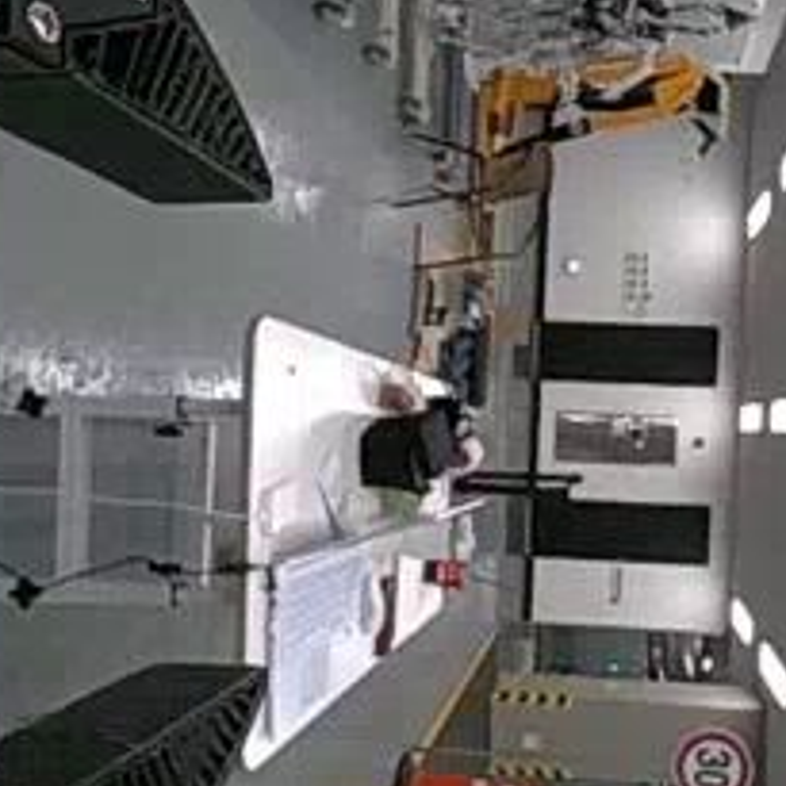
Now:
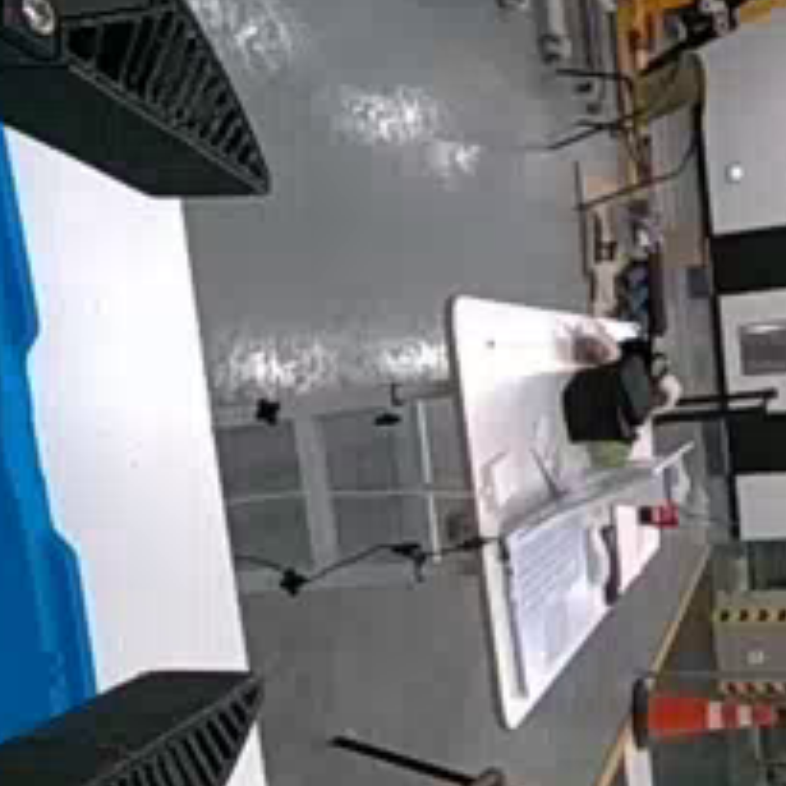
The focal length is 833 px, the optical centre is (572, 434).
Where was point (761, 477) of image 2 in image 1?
[558, 561]
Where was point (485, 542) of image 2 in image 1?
[251, 568]
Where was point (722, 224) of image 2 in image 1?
[553, 312]
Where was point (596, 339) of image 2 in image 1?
[403, 387]
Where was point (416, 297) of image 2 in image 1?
[227, 323]
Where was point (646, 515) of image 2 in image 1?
[430, 571]
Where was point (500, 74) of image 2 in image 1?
[355, 124]
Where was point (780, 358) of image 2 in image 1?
[590, 448]
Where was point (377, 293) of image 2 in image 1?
[185, 310]
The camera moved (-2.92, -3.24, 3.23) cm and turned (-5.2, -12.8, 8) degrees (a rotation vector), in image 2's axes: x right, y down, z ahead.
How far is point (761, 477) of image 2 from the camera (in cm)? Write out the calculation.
Same point in image 1: (558, 561)
Lens distortion: small
Corrected for the turn = (558, 561) rotated by (5.2, 12.8, -8) degrees = (758, 474)
Disparity in x = 758 - 761 = -3 px, too small to triangulate
Depth by eye: about 990.1 cm
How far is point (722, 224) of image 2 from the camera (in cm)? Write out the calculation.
Same point in image 1: (553, 312)
Lens distortion: small
Corrected for the turn = (553, 312) rotated by (5.2, 12.8, -8) degrees = (719, 221)
Disparity in x = 719 - 722 = -3 px, too small to triangulate
Depth by eye: about 985.0 cm
